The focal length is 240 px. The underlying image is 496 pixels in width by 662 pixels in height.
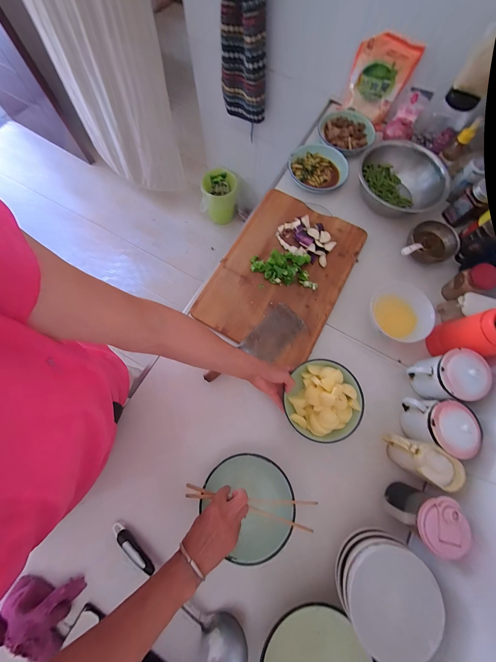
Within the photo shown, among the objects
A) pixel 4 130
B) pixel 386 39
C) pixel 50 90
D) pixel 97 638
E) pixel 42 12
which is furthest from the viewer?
pixel 4 130

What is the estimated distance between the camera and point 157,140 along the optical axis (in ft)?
3.908

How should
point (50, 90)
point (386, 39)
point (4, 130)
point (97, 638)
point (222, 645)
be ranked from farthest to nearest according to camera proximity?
point (4, 130), point (50, 90), point (386, 39), point (222, 645), point (97, 638)

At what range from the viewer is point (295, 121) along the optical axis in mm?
1230

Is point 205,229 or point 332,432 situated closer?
point 332,432

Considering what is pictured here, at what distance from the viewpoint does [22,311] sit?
0.164 meters

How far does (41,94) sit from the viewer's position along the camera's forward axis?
1388 mm

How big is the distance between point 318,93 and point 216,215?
2.468ft

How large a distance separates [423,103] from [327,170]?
0.365 meters

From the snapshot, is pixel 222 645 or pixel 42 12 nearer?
pixel 222 645

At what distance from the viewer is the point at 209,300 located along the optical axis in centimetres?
59.9

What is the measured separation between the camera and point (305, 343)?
1.911ft

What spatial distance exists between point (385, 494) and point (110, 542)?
0.614 m

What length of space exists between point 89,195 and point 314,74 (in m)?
1.395

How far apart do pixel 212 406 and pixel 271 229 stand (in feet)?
1.796

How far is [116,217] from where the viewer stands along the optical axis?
146.2 centimetres

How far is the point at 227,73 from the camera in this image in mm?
872

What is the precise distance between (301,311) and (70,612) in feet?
2.508

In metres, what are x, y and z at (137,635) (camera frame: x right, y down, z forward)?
(-0.127, 0.350, 0.270)

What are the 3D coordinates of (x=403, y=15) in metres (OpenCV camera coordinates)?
(0.614, -1.249, 0.931)

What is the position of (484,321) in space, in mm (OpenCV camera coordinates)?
(496, -19, 493)

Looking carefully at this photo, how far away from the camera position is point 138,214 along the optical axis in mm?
1433

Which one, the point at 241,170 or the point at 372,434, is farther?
the point at 241,170
